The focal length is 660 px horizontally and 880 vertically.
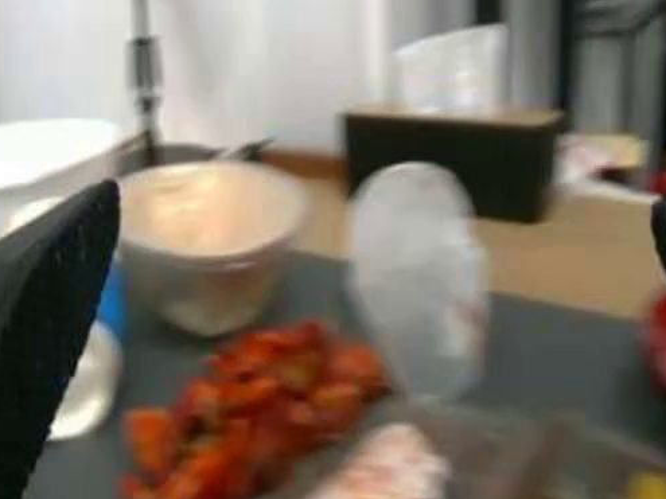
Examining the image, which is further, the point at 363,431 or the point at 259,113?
the point at 259,113

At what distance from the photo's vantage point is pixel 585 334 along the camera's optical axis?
469 millimetres

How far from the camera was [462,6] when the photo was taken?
959mm

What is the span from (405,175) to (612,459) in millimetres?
222

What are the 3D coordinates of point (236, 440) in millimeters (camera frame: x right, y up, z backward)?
(-52, -76, -359)

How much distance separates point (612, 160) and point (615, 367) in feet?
2.86

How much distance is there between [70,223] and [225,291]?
356mm

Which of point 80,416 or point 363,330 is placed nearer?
point 80,416

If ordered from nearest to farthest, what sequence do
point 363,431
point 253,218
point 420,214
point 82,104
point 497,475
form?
point 497,475 < point 363,431 < point 420,214 < point 253,218 < point 82,104

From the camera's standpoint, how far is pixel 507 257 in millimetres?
602

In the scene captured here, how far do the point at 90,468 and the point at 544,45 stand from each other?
3.893 feet

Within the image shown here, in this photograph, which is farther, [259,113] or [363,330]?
[259,113]

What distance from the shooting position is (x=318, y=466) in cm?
34.7

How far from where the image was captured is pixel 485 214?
0.69 metres

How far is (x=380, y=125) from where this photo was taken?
71.9 centimetres

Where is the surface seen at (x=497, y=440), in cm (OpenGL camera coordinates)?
(8.3, -7.2, -33.9)

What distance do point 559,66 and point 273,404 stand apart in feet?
3.71

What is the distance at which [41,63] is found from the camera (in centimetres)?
120.5

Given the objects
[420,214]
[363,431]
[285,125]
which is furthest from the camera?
[285,125]

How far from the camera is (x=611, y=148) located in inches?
49.53

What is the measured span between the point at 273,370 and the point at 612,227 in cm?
40.5

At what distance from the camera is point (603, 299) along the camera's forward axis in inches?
20.33

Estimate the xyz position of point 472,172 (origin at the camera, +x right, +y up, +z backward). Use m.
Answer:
(0.145, 0.061, -0.679)
